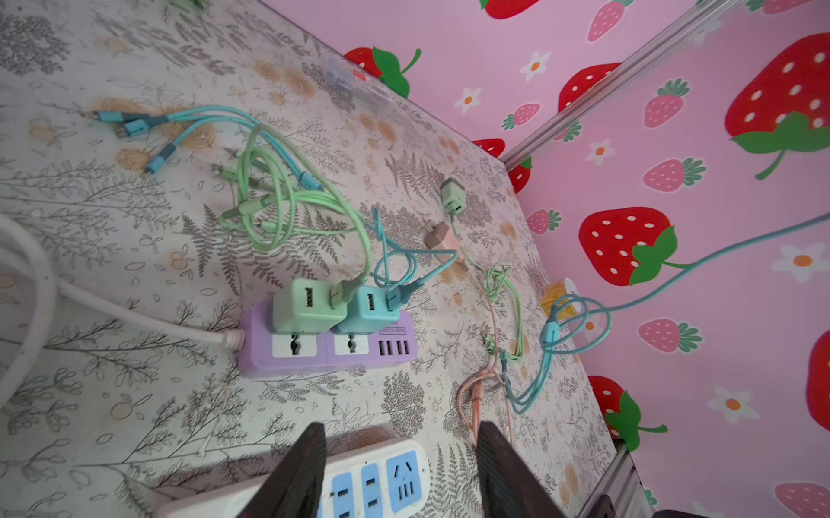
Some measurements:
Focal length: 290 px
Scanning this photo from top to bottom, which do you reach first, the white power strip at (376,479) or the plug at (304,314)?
the plug
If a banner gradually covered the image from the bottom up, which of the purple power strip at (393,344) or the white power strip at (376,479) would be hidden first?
the white power strip
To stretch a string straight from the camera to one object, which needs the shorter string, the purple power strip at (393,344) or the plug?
the plug
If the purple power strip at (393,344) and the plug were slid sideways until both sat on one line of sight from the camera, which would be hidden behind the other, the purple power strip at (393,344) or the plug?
the purple power strip
